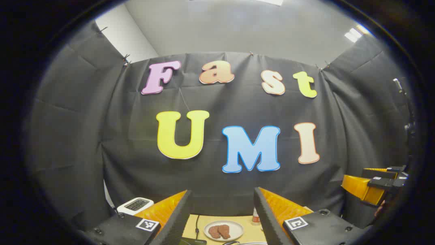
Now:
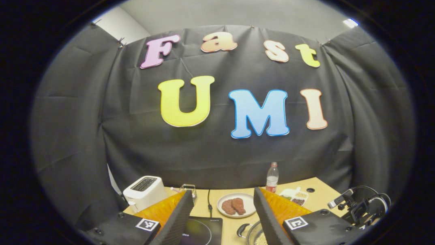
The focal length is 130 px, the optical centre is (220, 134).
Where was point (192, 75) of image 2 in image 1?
[188, 108]
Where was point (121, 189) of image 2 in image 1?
[114, 204]
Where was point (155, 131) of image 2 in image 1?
[150, 158]
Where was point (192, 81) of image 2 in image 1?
[188, 114]
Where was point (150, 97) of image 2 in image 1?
[148, 125]
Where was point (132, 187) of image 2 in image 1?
[125, 205]
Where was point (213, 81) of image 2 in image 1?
[208, 116]
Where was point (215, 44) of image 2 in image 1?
[213, 74]
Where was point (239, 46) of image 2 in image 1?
[236, 77]
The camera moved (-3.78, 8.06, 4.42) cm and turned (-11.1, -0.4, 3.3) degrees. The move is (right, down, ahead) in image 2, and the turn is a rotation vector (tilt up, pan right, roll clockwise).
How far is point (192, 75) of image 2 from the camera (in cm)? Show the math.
Match in image 1: (188, 108)
Lens distortion: too large to triangulate
Depth by eye ≈ 70.9 cm
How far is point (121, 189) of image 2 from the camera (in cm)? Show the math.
Match in image 1: (114, 204)
Lens distortion: too large to triangulate
Depth by eye ≈ 80.2 cm
